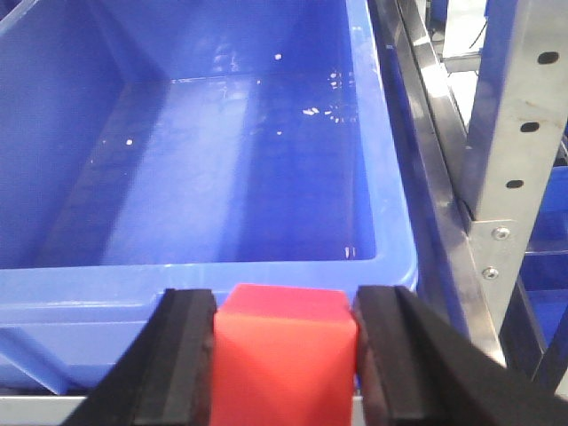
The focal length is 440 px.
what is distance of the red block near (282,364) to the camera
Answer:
About 9.8cm
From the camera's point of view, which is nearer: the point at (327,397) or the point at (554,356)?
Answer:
The point at (327,397)
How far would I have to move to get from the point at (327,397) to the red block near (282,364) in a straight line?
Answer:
About 1.3cm
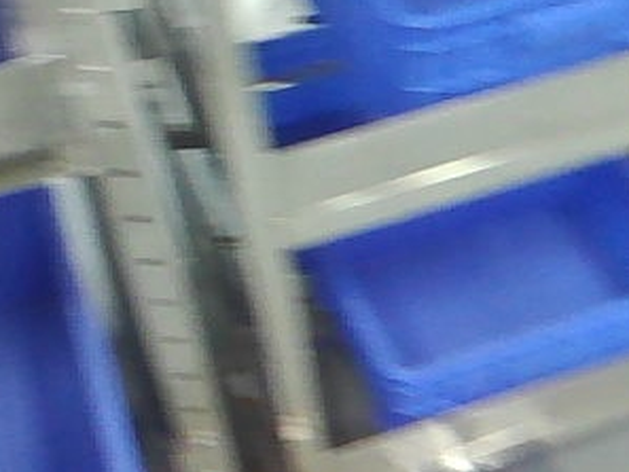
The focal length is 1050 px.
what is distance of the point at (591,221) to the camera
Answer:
About 140.1cm
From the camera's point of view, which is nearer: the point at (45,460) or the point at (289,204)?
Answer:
The point at (289,204)
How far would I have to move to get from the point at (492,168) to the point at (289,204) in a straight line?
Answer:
About 19.7cm
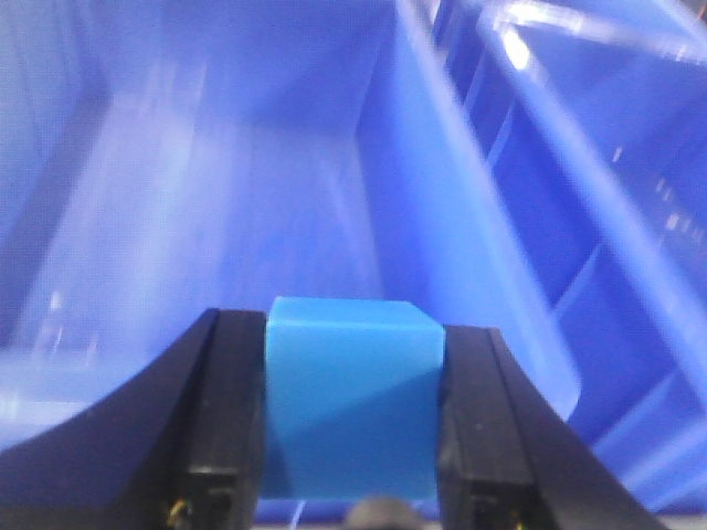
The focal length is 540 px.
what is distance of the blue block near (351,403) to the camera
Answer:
About 10.1cm
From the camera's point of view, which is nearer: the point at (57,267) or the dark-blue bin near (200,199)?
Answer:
The point at (57,267)
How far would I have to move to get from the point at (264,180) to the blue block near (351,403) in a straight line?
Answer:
About 47.8cm
